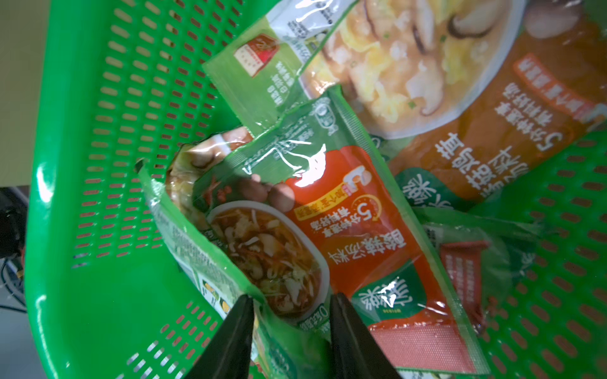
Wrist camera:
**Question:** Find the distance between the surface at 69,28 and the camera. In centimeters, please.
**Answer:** about 9.3 centimeters

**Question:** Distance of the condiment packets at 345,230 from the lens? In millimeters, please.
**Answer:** about 117 millimeters

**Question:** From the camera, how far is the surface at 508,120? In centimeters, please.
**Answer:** about 9.8 centimeters

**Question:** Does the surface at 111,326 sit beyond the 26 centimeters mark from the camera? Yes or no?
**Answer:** no

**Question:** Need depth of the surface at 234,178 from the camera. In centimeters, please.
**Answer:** about 12.4 centimeters

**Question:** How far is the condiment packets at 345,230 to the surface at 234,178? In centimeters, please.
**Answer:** about 6.9 centimeters

